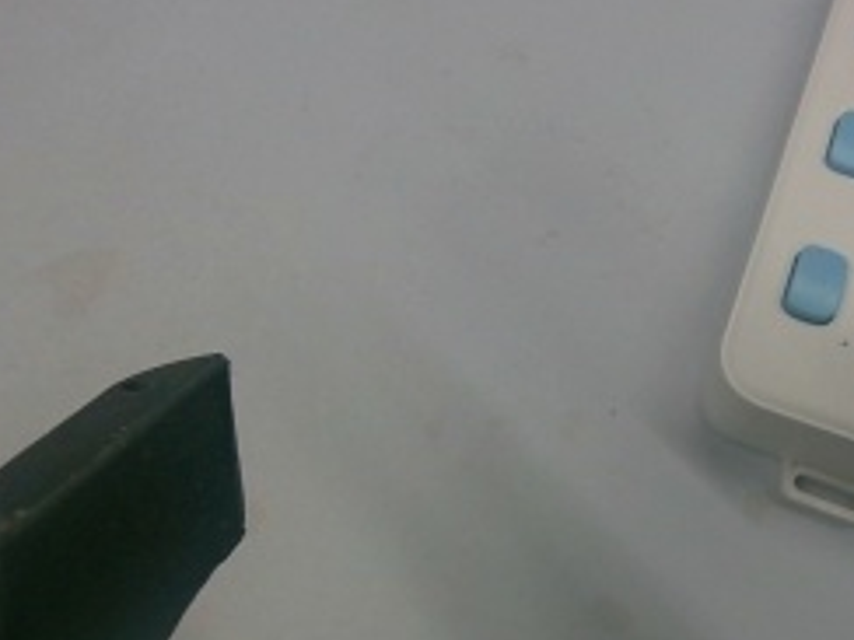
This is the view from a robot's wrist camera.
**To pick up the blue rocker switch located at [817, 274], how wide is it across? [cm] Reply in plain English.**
It's about 1.2cm across.

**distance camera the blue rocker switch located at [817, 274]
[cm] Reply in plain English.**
The blue rocker switch located at [817, 274] sits about 16.9cm away.

